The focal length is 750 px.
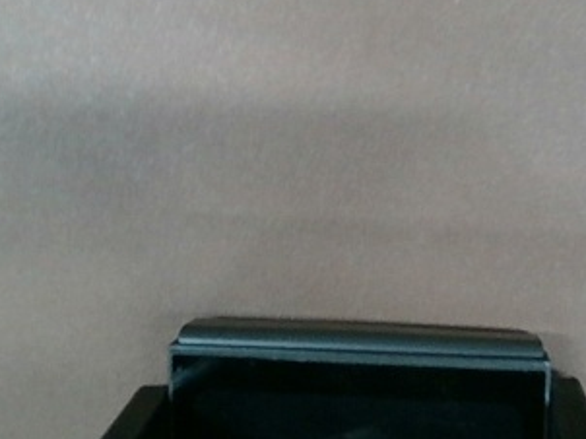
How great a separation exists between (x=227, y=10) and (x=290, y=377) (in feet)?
0.247

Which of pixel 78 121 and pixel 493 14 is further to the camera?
pixel 78 121

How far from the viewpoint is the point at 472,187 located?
15.0 centimetres

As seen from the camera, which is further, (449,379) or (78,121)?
(78,121)

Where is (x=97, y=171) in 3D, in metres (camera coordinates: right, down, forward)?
(-0.041, -0.011, 0.168)

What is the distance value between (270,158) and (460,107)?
41 mm

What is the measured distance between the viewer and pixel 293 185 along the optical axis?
0.158m

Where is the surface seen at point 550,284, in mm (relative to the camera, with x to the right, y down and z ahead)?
(52, 13, 149)

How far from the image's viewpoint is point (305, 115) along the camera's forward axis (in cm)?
15.6

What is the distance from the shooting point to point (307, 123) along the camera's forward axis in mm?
156

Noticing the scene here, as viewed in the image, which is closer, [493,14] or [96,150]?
[493,14]

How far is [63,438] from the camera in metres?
0.176

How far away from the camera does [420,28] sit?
149mm

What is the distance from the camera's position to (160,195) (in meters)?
0.165

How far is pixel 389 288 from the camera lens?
15.6cm

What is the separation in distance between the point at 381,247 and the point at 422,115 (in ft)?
0.093

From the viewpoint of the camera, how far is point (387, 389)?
14.3 centimetres

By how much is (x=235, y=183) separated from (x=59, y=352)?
0.175ft

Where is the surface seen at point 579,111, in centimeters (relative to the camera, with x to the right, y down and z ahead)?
(5.7, -2.1, 14.4)

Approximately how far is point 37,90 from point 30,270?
39 mm

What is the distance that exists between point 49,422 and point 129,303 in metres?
0.031
